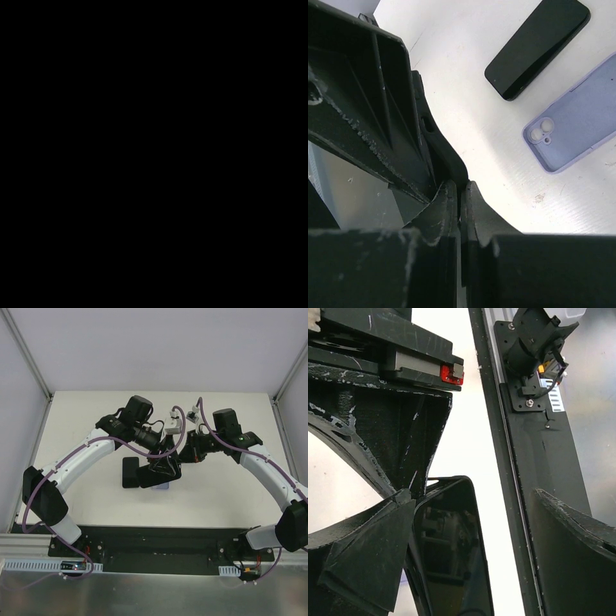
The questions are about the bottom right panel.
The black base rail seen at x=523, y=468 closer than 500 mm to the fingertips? yes
